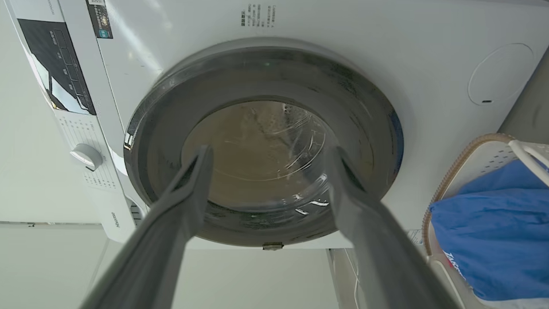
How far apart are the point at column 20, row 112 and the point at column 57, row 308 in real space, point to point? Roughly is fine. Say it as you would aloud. Seventy-eight centimetres.
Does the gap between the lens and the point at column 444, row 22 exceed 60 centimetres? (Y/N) N.
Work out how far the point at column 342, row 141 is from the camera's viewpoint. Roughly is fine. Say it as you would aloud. Forty-nine centimetres.
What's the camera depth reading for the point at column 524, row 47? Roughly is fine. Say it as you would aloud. Forty-four centimetres.
